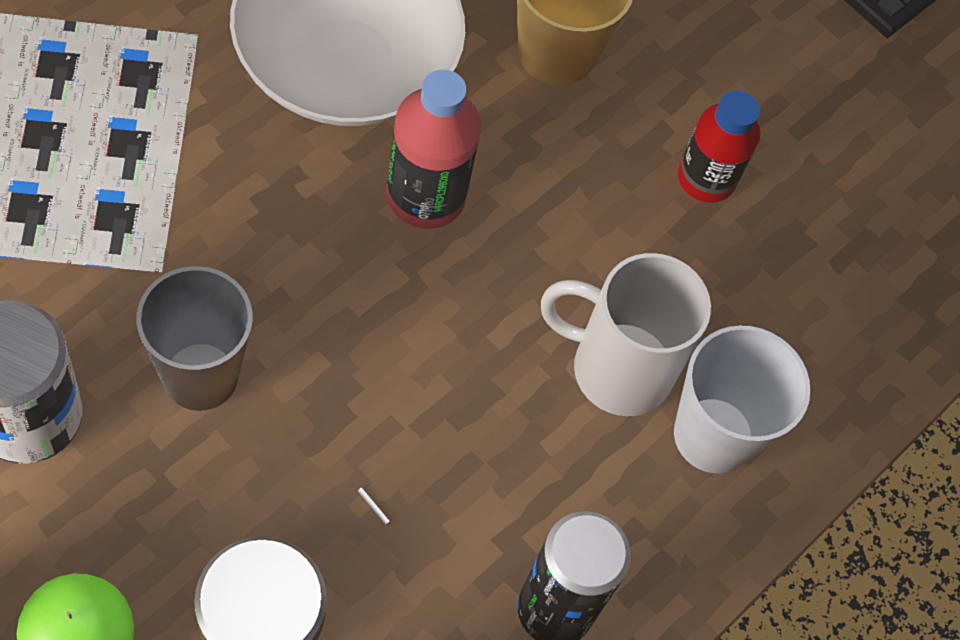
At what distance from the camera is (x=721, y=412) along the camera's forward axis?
46.53 inches

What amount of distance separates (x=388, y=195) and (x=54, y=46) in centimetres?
28.7

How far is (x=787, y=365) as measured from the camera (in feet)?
3.653

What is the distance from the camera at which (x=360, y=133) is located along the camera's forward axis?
1253mm

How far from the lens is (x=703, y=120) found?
120.6cm

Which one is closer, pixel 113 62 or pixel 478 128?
pixel 478 128

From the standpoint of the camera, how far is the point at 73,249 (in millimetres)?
1183

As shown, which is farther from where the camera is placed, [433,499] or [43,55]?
[43,55]

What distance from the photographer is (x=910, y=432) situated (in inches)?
47.12

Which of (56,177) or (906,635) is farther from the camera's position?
(906,635)

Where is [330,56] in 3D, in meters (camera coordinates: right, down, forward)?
(-0.117, -0.207, 1.275)

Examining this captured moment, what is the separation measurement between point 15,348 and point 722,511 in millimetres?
496

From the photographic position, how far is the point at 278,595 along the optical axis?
105.5 cm

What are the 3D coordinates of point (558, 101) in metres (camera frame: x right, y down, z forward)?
(0.062, -0.173, 1.287)

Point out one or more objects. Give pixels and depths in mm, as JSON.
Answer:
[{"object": "cup", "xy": [196, 334], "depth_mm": 1146}, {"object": "bowl", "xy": [345, 52], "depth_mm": 1279}]

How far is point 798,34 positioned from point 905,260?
21.7 centimetres

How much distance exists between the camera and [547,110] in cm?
128.2

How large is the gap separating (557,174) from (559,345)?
0.477 ft
